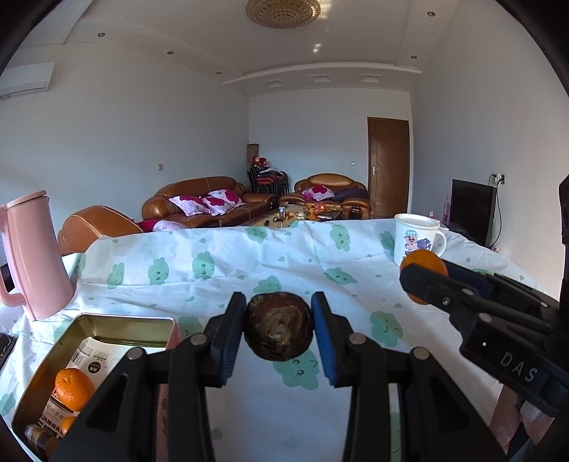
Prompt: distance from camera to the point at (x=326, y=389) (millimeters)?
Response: ~161 mm

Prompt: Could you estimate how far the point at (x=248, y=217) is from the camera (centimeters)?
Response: ~291.0 cm

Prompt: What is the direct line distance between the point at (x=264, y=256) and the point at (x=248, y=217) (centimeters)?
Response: ~255.2 cm

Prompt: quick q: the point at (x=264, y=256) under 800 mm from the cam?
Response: yep

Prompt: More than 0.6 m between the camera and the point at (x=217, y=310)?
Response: nope

